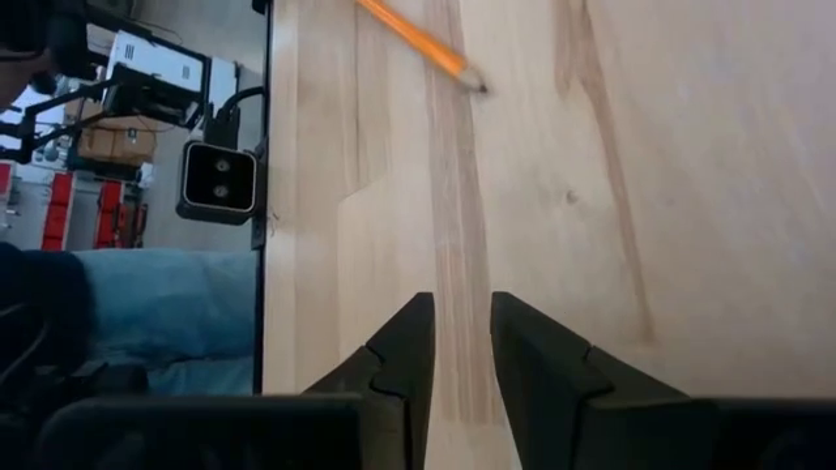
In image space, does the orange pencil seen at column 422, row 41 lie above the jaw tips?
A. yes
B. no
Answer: A
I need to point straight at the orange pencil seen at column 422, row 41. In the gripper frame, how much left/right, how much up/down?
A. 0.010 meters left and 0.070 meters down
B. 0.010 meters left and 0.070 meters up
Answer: B
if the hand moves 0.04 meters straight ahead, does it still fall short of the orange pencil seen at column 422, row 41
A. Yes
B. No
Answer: A
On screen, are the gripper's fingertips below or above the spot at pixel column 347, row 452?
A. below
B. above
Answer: B
